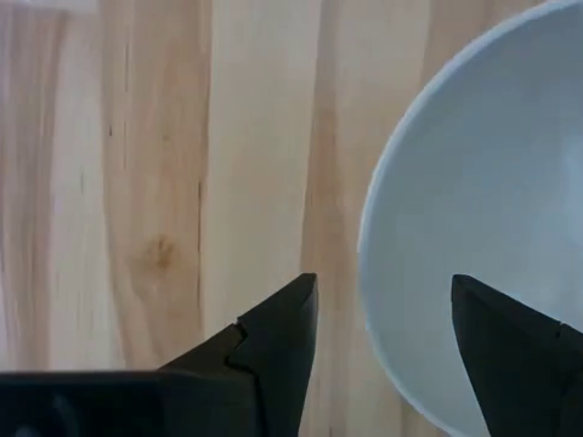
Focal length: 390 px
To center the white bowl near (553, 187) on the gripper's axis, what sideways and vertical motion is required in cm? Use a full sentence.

You point straight at the white bowl after moving 7.7 centimetres right and 1.2 centimetres up.

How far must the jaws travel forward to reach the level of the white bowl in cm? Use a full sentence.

The gripper's remaining advance to be level with the white bowl is 6.7 centimetres.

